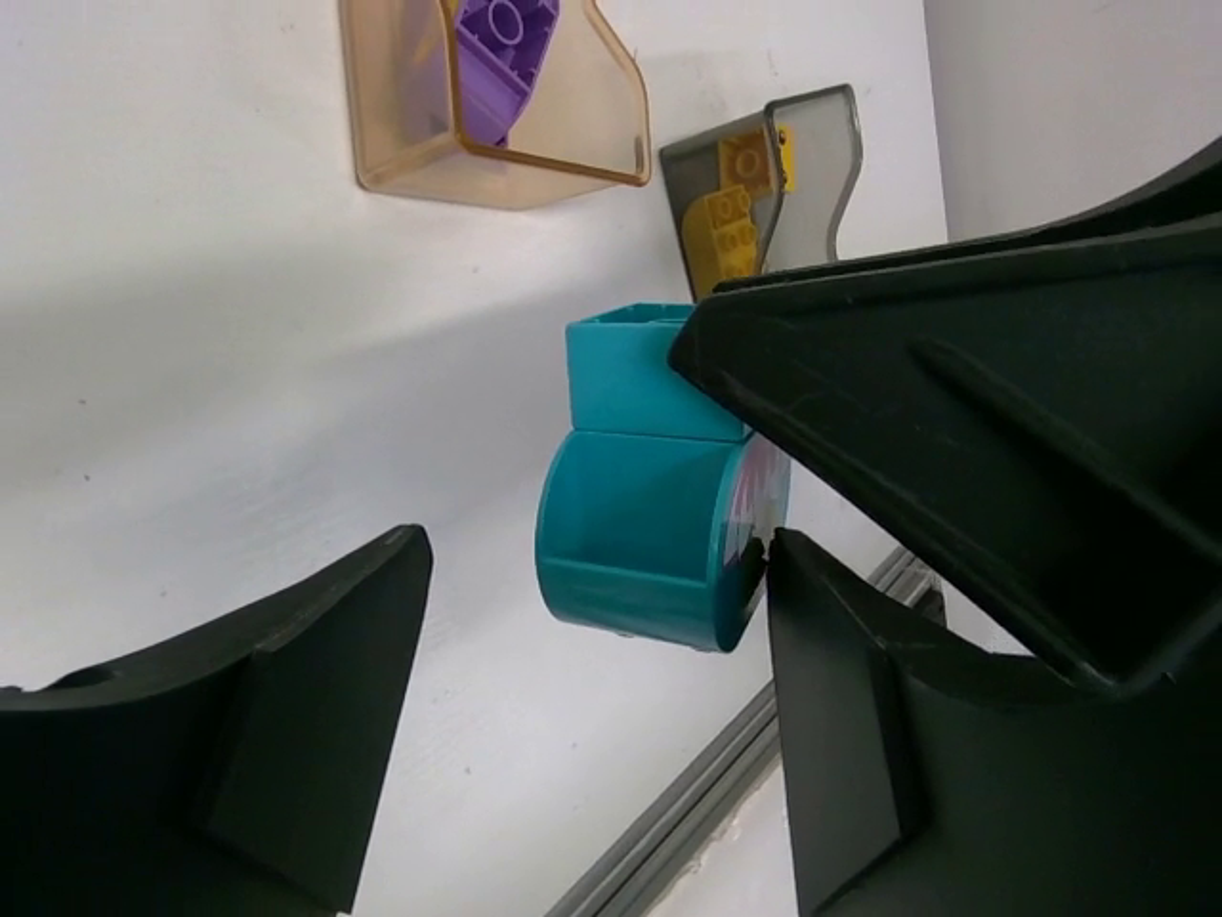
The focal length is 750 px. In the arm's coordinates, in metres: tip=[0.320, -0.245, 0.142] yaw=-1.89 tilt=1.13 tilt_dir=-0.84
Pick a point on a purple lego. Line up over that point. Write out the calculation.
Purple lego: at (503, 33)
Spot straight below the gripper: (580, 549)
Gap right in the picture ≈ 0.040 m, after correcting for the viewing angle (in raw pixels, the point is left of the landing spot)
Gap up in the picture ≈ 0.154 m
Picture right, in the arm's axes = (cos(yaw), sin(yaw)) = (cos(-1.89), sin(-1.89)) = (-0.314, -0.949)
Picture up, in the arm's axes = (-sin(yaw), cos(yaw)) = (0.949, -0.314)
Move = gap right * picture right + gap up * picture up = 0.040 * (-0.314, -0.949) + 0.154 * (0.949, -0.314) = (0.134, -0.086) m
Goal = tip + move = (0.320, -0.245) + (0.134, -0.086) = (0.454, -0.331) m
Distance to move = sqrt(0.134^2 + (-0.086)^2) = 0.159 m
Lined up before the move (within 0.02 m)? 0.159 >= 0.02, so no
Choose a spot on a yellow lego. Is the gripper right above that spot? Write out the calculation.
Yellow lego: at (718, 234)
Spot straight below the gripper: (580, 549)
Gap right in the picture ≈ 0.183 m
Gap up in the picture ≈ 0.129 m
Picture right, in the arm's axes = (cos(yaw), sin(yaw)) = (cos(-1.89), sin(-1.89)) = (-0.314, -0.949)
Picture up, in the arm's axes = (-sin(yaw), cos(yaw)) = (0.949, -0.314)
Move = gap right * picture right + gap up * picture up = 0.183 * (-0.314, -0.949) + 0.129 * (0.949, -0.314) = (0.065, -0.214) m
Goal = tip + move = (0.320, -0.245) + (0.065, -0.214) = (0.385, -0.459) m
Distance to move = sqrt(0.065^2 + (-0.214)^2) = 0.224 m
Lined up (within 0.02 m)? 0.224 >= 0.02, so no
